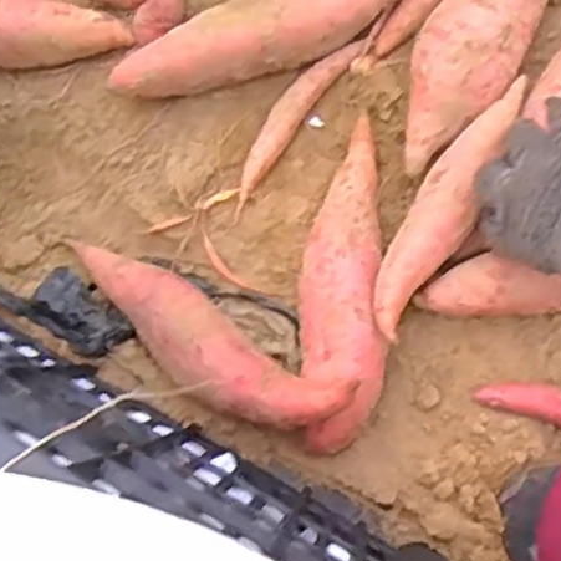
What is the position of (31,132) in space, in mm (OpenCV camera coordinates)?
(-198, -118, 651)

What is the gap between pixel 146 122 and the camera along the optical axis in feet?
2.076

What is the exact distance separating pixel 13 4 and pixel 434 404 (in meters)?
0.425

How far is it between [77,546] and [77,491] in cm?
2.0

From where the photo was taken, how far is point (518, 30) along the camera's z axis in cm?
58.2

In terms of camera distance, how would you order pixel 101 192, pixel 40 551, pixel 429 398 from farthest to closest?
pixel 101 192, pixel 429 398, pixel 40 551

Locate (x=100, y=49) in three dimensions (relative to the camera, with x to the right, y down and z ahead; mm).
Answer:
(-138, -177, 626)

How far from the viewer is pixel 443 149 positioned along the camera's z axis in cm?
59.6

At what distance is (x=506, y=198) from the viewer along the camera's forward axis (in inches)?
19.99

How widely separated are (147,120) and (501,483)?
0.367 m

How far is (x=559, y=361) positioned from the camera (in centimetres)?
58.5

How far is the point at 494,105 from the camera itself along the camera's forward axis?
0.592 metres

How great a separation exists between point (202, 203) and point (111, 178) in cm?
7.7

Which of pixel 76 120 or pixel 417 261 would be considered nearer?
pixel 417 261

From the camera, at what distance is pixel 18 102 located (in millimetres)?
643

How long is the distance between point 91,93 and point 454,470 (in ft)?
1.268

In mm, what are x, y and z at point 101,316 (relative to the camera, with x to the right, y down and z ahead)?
(-130, 26, 599)

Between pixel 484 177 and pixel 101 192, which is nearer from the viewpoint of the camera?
pixel 484 177

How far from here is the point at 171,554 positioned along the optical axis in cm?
29.7

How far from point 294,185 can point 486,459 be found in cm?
23.9

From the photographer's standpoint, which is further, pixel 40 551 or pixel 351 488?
pixel 351 488

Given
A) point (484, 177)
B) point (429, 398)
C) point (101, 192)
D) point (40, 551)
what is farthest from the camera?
point (101, 192)

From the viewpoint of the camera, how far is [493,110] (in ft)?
1.926
